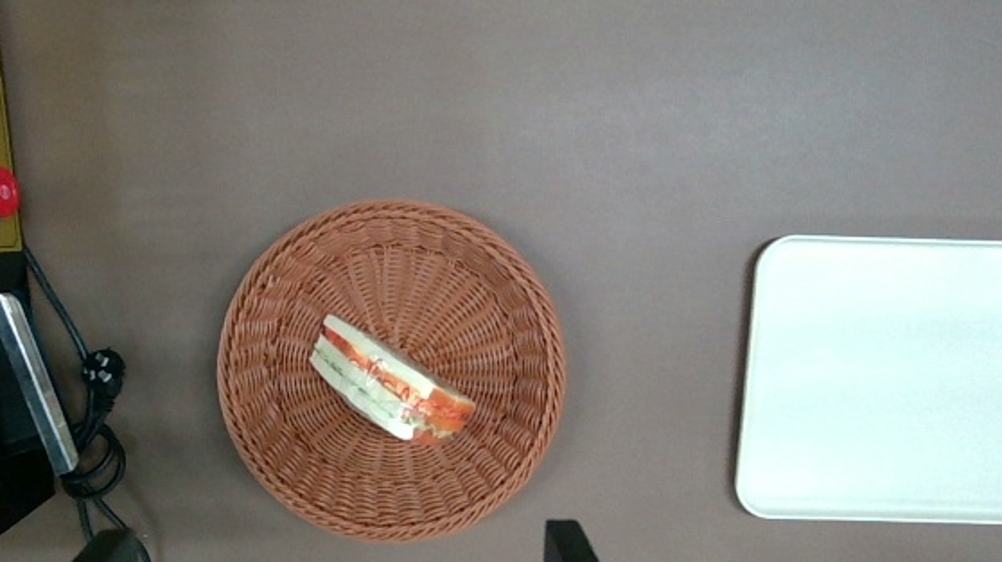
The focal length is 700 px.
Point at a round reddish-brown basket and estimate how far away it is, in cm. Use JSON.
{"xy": [282, 456], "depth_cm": 61.5}
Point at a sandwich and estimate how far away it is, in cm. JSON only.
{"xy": [386, 381], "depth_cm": 54.7}
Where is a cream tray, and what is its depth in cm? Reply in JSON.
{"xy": [877, 377], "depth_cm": 63.7}
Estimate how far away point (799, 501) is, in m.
0.65
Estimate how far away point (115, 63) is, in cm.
60.7
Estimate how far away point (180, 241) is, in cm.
62.7
